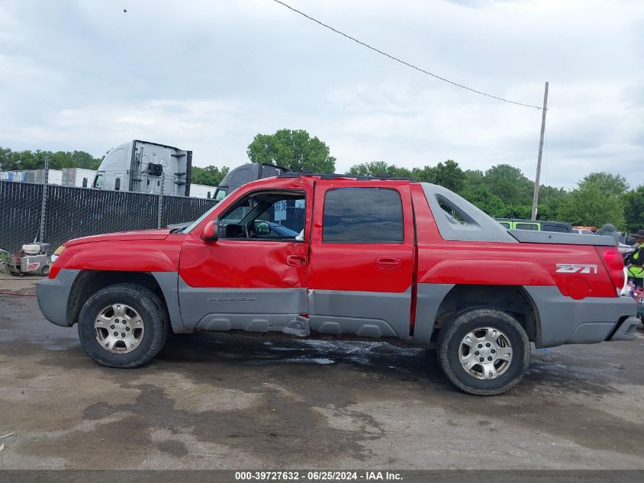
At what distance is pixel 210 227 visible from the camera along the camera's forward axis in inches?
210

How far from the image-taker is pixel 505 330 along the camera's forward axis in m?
5.17

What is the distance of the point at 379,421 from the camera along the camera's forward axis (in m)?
4.48

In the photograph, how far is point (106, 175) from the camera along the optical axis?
17708 millimetres

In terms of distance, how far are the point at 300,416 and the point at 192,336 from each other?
298 cm

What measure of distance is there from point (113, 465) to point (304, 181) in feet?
10.2

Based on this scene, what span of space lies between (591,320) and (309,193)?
2897 millimetres

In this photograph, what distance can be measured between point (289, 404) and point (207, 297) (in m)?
1.36

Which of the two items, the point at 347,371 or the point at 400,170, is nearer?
the point at 347,371

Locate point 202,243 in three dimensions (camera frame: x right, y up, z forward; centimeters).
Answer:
(-116, -1, 548)

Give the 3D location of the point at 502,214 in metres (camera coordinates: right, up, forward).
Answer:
(13.34, 1.97, 41.55)

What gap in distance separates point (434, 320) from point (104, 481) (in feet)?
10.3

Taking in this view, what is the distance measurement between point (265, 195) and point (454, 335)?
7.83 ft

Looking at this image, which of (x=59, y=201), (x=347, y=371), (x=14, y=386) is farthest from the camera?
(x=59, y=201)

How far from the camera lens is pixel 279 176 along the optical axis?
5684 millimetres

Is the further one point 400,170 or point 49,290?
point 400,170

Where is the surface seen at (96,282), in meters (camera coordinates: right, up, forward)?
(-2.36, -0.43, 5.90)

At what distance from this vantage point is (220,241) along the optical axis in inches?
217

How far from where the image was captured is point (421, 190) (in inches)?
216

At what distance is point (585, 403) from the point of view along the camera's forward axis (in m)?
5.24

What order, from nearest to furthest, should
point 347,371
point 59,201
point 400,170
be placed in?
1. point 347,371
2. point 59,201
3. point 400,170

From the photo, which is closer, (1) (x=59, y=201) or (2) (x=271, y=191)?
(2) (x=271, y=191)

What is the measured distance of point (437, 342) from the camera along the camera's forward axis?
5316 millimetres
